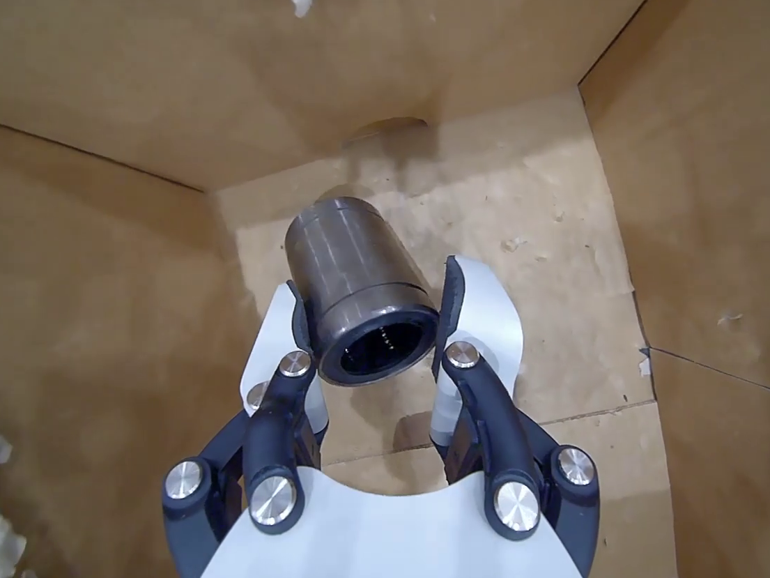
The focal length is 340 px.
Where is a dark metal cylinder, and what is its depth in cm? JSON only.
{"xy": [358, 265], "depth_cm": 11.6}
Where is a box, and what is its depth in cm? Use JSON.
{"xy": [732, 209], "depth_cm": 10.4}
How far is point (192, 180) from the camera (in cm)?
17.6
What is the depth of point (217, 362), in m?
0.17
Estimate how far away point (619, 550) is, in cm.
18.1
